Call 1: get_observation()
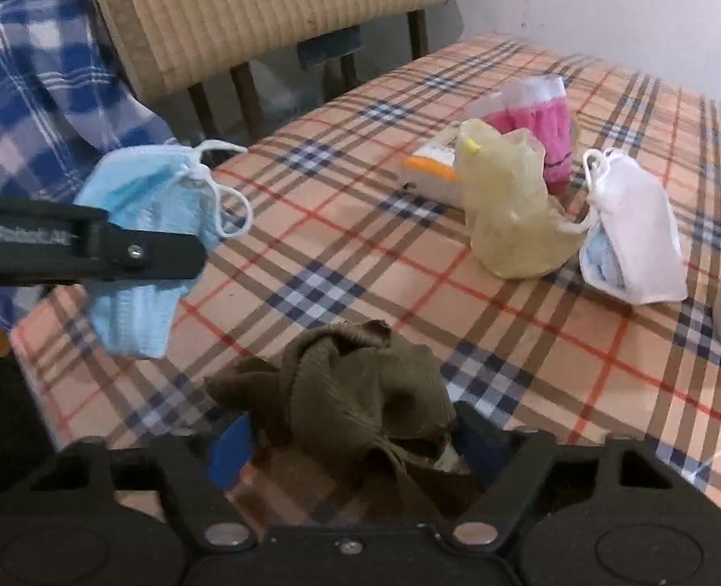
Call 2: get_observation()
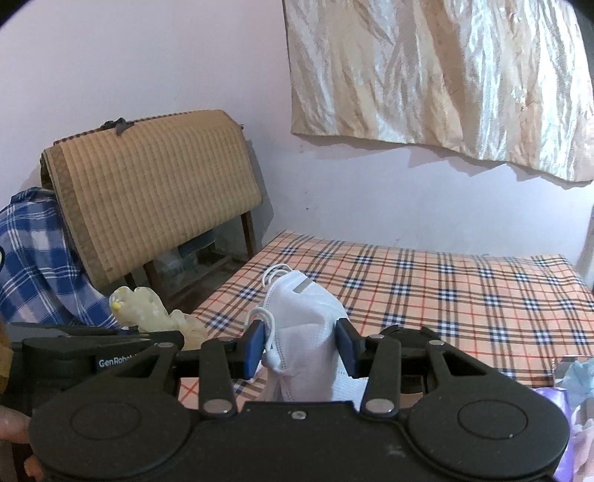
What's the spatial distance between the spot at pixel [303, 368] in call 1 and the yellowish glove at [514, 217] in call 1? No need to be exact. Roughly 13 cm in a straight line.
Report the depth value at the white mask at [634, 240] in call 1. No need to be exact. It's about 17 cm away.
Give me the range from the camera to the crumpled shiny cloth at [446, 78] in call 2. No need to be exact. 69 cm.
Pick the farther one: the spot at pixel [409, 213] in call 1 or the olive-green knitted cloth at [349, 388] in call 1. That's the spot at pixel [409, 213] in call 1.
